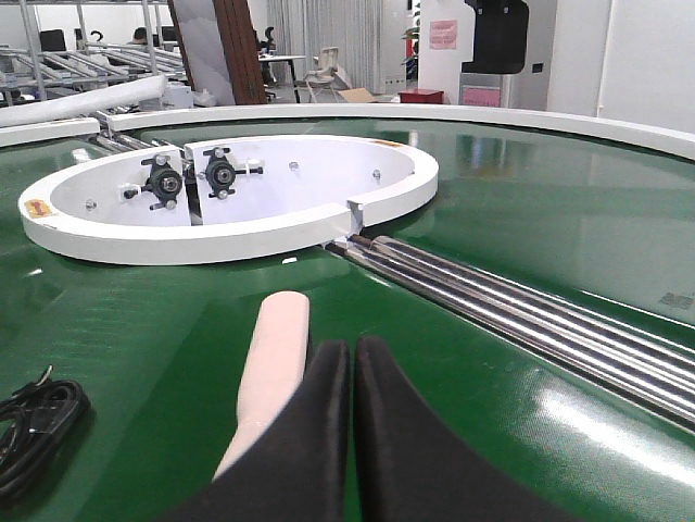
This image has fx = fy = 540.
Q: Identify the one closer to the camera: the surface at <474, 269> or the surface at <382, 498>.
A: The surface at <382, 498> is closest.
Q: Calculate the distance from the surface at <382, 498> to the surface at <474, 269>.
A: Around 0.547 metres.
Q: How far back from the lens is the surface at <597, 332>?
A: 0.462 metres from the camera.
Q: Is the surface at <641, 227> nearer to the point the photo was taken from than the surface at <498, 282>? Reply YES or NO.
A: NO
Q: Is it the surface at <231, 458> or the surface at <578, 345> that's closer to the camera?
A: It's the surface at <231, 458>.
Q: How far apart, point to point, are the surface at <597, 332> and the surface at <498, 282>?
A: approx 0.116 metres
